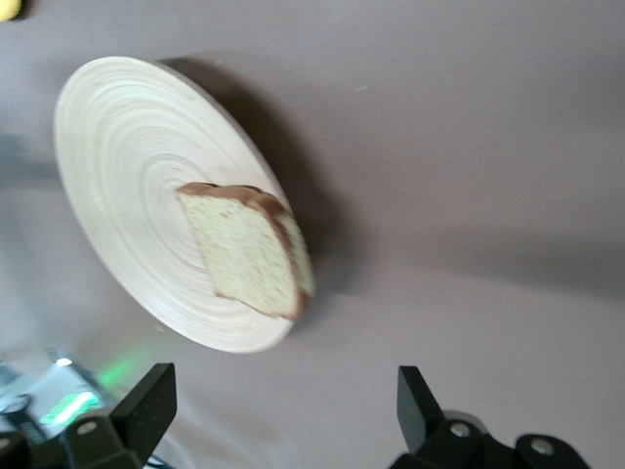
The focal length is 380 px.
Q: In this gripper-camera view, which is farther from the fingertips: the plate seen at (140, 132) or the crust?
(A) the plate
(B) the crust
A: A
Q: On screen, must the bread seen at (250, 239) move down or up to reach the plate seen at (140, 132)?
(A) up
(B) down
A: A
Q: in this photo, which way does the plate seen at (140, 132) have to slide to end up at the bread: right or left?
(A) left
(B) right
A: B
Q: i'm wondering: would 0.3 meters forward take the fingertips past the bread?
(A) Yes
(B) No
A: A
